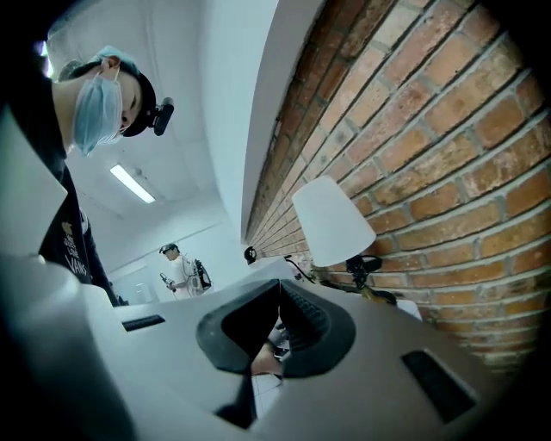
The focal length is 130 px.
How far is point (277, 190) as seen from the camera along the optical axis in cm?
69.1

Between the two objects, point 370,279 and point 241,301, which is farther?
point 370,279

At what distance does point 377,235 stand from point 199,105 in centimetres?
226.5

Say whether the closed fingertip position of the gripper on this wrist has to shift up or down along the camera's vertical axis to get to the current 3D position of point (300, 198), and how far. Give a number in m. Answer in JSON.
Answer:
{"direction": "up", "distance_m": 0.093}

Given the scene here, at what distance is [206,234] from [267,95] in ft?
10.752

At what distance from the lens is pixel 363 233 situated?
0.224 metres

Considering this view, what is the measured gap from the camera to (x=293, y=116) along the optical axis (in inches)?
14.95

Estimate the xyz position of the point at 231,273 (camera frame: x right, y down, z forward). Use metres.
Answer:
(-1.122, 1.362, 2.833)

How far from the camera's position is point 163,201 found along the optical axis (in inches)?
106.34

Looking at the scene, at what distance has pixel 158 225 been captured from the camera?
8.694 ft

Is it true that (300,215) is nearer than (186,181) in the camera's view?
Yes

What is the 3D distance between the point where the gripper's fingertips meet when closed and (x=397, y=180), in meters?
0.299

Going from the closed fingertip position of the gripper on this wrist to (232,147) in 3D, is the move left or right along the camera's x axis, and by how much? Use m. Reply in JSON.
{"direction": "left", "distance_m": 0.255}

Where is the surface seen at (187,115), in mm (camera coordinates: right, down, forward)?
(-1278, -1404, 1325)

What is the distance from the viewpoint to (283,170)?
0.566 m

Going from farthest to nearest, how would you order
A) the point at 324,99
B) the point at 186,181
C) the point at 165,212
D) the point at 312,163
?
the point at 165,212, the point at 186,181, the point at 312,163, the point at 324,99

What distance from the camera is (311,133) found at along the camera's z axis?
1.158 ft

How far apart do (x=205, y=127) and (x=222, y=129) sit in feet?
3.902

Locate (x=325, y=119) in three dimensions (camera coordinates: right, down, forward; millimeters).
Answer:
(127, -259, 290)

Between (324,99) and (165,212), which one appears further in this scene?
(165,212)

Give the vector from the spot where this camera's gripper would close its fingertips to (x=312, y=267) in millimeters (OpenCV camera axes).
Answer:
(175, 204, 508)

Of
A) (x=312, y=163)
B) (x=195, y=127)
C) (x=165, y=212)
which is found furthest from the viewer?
(x=165, y=212)

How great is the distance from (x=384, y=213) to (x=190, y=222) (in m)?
3.637

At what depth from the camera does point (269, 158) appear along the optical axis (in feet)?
2.091

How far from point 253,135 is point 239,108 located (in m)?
0.118

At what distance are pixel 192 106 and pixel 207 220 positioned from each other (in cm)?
250.1

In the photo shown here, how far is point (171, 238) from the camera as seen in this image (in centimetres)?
267.3
